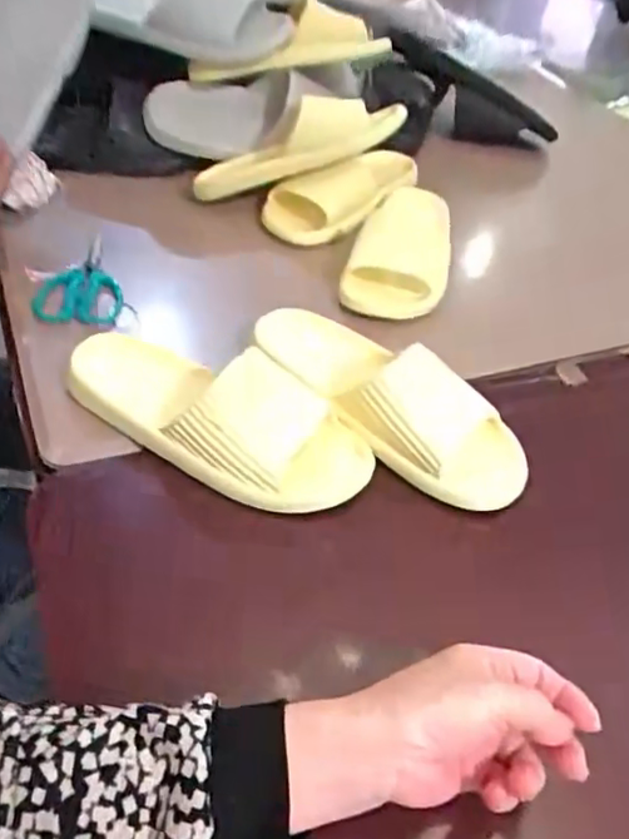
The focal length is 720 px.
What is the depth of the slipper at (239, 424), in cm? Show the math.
Edges: (91, 335), (357, 494)
Actual size across the line of sight ≈ 24.8 cm
Size in pixels = √((357 − 91)² + (494 − 335)²) = 310 px
Depth = focal length × actual size / size in pixels = 720 × 24.8 / 310 = 57.6 cm
